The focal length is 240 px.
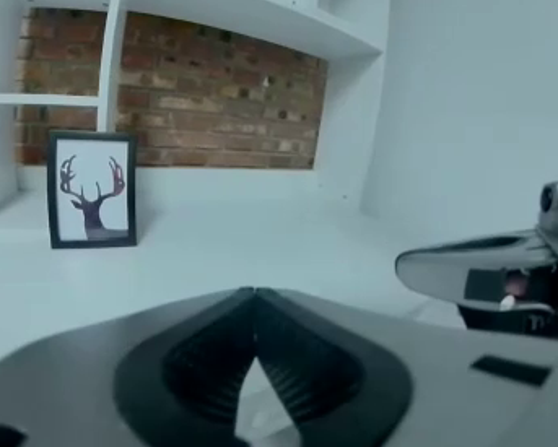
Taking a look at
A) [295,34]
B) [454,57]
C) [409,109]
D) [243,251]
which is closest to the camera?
[243,251]

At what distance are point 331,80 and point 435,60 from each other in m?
0.416

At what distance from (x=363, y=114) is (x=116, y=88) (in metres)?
0.701

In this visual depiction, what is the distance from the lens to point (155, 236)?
1.480 ft

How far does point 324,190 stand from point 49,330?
0.852 metres

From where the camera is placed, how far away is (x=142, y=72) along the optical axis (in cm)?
54.4

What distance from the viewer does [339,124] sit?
2.598 feet

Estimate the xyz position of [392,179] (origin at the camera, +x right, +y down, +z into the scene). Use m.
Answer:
(0.373, -0.132, 0.764)

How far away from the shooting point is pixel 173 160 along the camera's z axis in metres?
0.710

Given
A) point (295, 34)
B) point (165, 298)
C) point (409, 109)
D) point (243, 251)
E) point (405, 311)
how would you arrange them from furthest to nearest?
point (409, 109) > point (295, 34) > point (243, 251) > point (405, 311) > point (165, 298)

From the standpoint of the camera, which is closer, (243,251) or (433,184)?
(243,251)

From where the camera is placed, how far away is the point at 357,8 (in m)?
0.595

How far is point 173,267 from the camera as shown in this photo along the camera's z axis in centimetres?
38.2

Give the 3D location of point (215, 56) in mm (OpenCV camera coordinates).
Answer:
(-194, -518, 631)

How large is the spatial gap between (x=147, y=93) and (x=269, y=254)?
0.567 meters

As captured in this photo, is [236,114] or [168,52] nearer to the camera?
[168,52]

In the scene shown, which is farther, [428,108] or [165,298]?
[428,108]

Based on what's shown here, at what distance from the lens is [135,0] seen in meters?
0.353

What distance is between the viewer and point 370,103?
674mm

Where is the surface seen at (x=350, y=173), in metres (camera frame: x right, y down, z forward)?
(0.238, -0.161, 0.788)

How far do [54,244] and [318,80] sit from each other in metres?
0.988

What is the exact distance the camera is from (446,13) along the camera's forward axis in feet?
2.013

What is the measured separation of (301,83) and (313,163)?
0.340m
